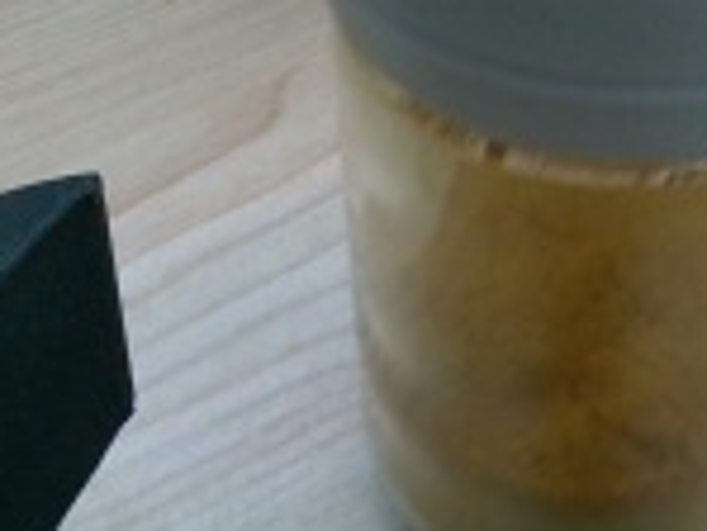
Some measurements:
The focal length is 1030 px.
Find the jar. Give the pixel, then the depth in centimeters.
(600, 353), 11.5 centimeters

